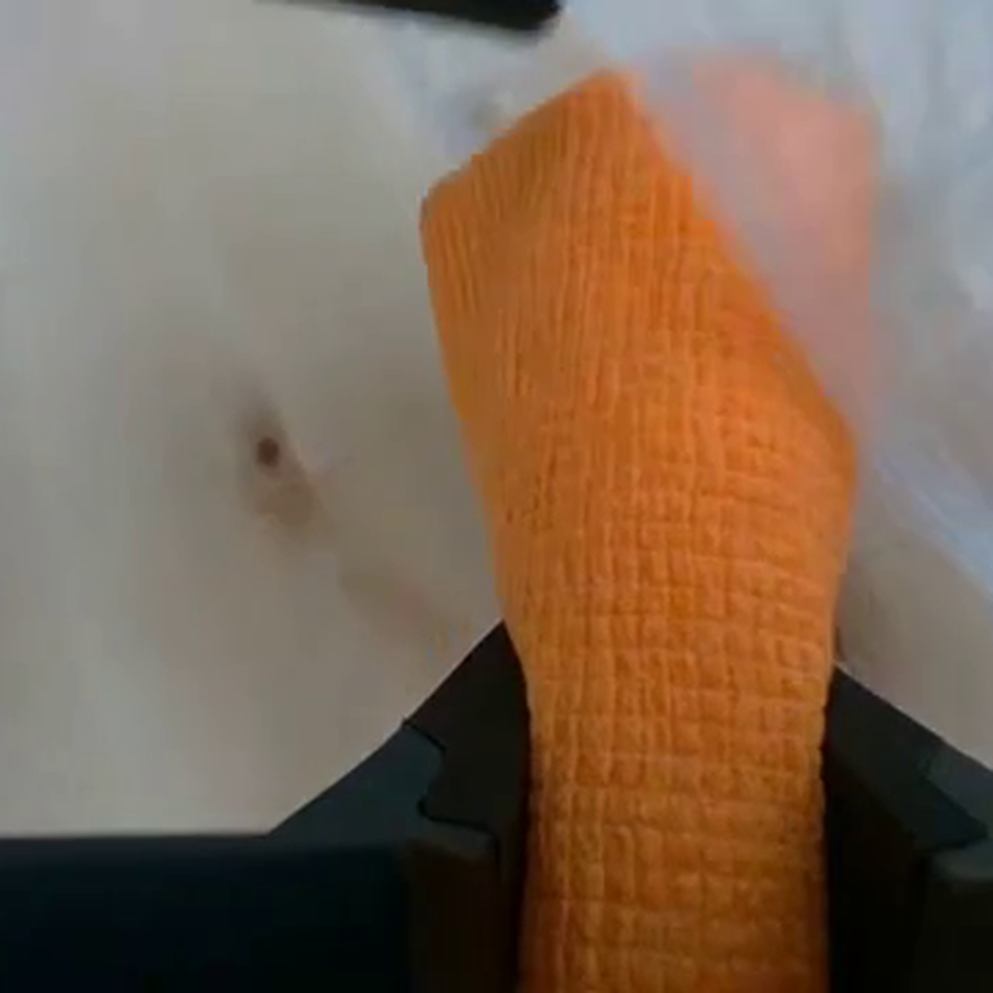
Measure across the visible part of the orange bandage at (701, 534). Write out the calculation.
Physical size ≈ 3.5 cm
Opposite edges: (496, 562), (851, 515)
Size in pixels = √((851 − 496)² + (562 − 515)²) = 358 px
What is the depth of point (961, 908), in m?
0.06
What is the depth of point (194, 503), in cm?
15.2
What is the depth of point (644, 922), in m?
0.07
